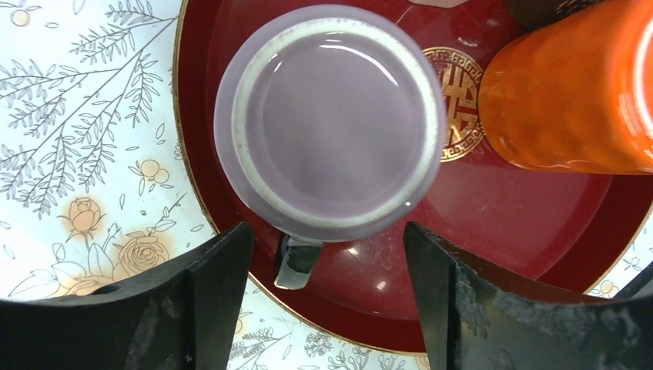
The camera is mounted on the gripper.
Is the lilac mug positioned less than 3 centimeters from the arm's fingertips? Yes or no?
Answer: no
For alignment with the orange cup, what lateral step should the arm take, in cm?
Answer: Close to 10.8 centimeters right.
The dark red tray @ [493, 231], relative to the gripper: left side or right side?
Answer: I'd say right.
How far forward must the end effector still travel before its fingertips draw even with the dark red tray, in cm?
Answer: Roughly 3.9 centimeters.
What's the along-axis gap between the gripper tips and the orange cup, in cm?
Answer: About 4.5 centimeters along the axis.
